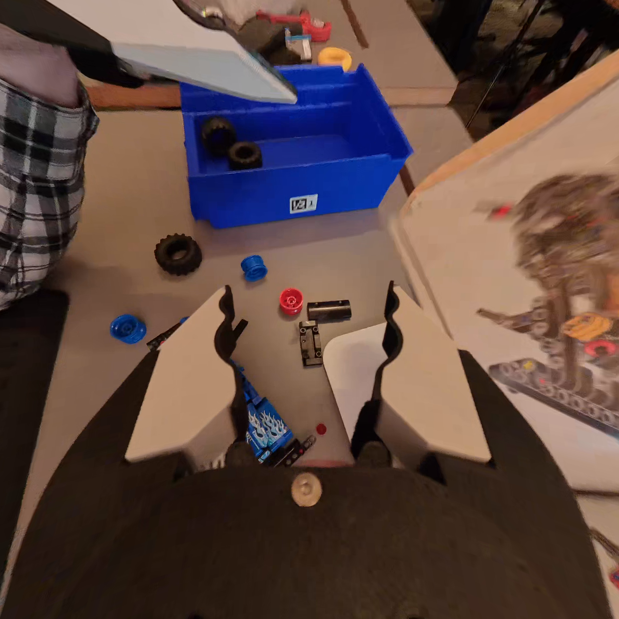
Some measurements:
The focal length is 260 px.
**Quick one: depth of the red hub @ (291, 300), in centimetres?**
34.2

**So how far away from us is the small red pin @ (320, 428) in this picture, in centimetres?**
28.7

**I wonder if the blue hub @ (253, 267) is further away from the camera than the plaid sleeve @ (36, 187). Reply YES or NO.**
YES.

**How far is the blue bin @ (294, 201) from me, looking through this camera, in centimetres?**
36.8

